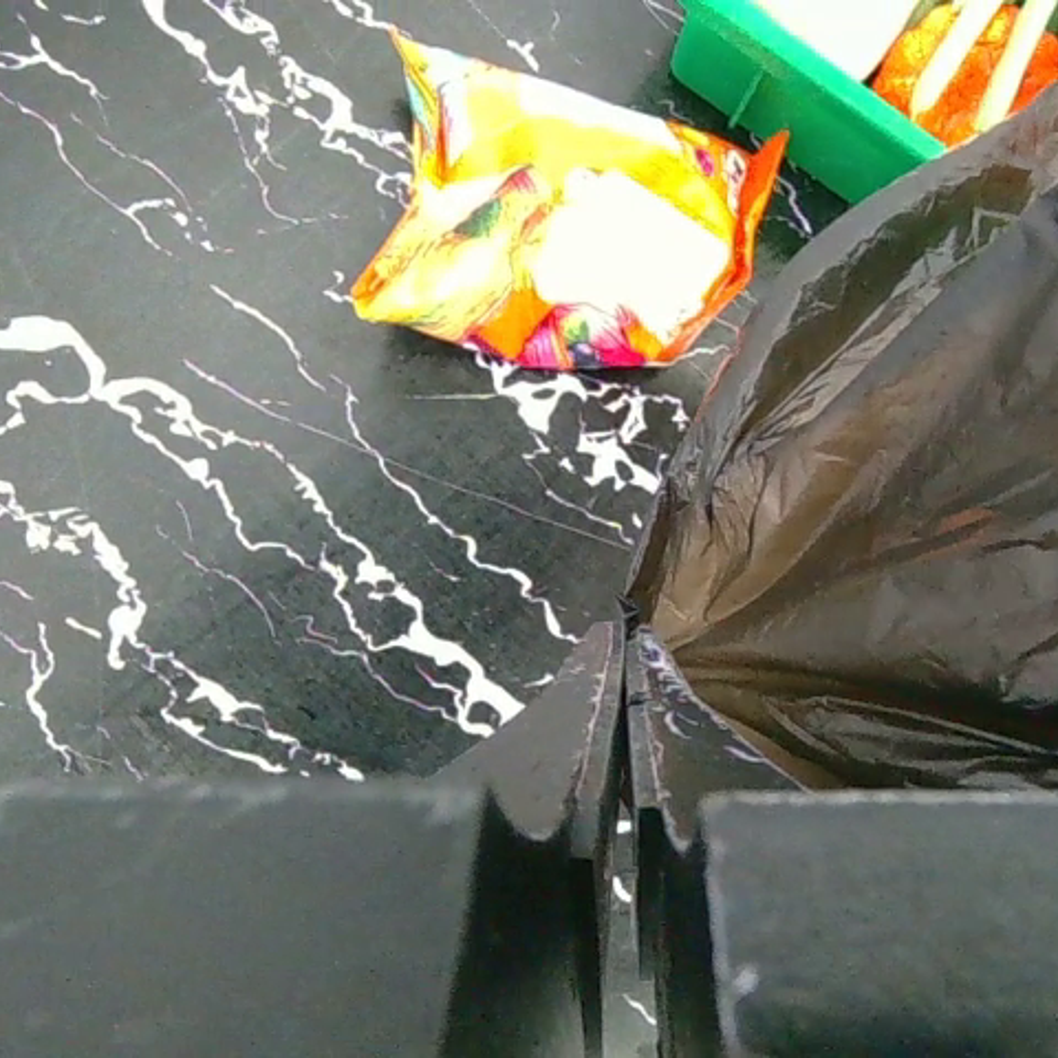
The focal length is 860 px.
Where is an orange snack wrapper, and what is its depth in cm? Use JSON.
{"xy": [574, 232], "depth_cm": 30.5}
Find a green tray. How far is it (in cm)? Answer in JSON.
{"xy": [735, 56], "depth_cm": 33.6}
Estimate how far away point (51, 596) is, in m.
0.281
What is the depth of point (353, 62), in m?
0.336
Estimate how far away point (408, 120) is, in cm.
33.8
